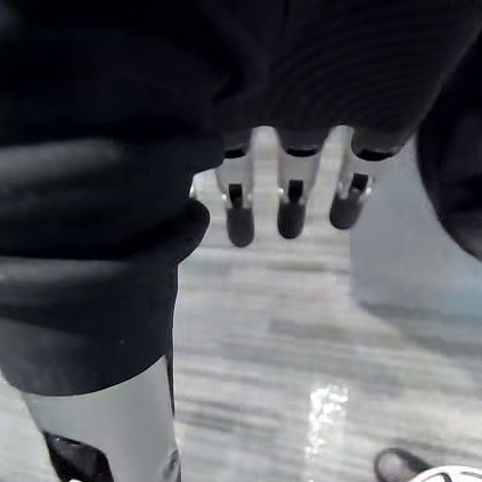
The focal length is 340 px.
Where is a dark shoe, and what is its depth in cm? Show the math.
Location: (398, 466)
Endpoints: (377, 479), (413, 455)
Size in the image = sqrt((413 - 377)^2 + (479 - 455)^2) = 43 px
Physical size ≈ 6.5 cm
Depth = focal length * physical size / size in the image = 340 * 6.5 / 43 = 51.4 cm
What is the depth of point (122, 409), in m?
0.065
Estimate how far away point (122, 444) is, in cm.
6.9
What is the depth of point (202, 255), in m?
0.711
